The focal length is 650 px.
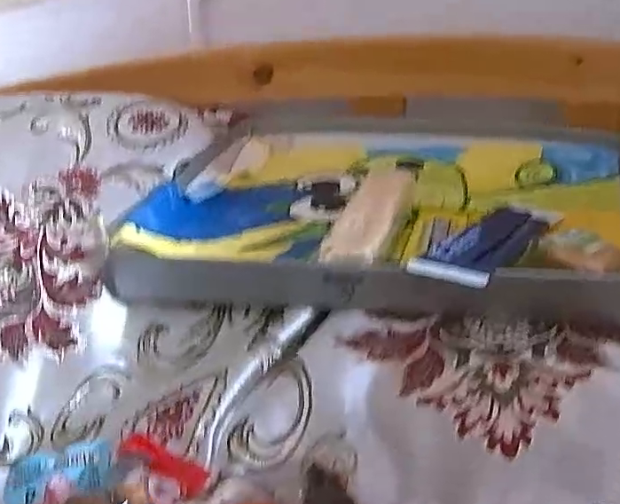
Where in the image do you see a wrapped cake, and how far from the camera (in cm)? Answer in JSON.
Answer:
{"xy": [581, 252], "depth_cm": 36.7}

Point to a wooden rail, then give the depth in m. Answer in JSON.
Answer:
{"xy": [447, 65], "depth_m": 0.572}

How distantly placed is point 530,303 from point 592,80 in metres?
0.286

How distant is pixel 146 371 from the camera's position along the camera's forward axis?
424 millimetres

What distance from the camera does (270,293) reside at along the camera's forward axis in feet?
1.337

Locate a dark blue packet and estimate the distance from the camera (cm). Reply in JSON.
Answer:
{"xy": [478, 242], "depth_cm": 38.9}

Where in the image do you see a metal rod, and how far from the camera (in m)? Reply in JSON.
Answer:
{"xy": [249, 378], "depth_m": 0.364}

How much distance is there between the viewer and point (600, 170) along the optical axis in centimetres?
52.4

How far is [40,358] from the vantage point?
1.375 ft

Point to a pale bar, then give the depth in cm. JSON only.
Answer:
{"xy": [365, 224], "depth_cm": 42.9}

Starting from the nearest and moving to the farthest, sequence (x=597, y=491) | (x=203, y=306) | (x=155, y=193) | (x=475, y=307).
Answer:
(x=597, y=491) → (x=475, y=307) → (x=203, y=306) → (x=155, y=193)

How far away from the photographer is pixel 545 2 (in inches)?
23.14

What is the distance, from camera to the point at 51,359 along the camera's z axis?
420mm

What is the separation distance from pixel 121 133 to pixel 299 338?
0.878ft

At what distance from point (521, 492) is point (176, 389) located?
0.207 metres

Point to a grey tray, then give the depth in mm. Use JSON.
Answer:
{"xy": [384, 290], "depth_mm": 379}

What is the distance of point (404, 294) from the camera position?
376 millimetres

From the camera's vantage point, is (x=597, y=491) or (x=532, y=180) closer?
(x=597, y=491)

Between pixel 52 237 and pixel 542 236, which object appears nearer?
pixel 542 236

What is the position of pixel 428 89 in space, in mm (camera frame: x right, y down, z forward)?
(105, -150, 585)

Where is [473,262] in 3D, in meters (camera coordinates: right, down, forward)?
(0.090, 0.005, 0.360)

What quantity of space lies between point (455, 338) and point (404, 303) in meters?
0.037

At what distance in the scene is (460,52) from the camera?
22.20 inches
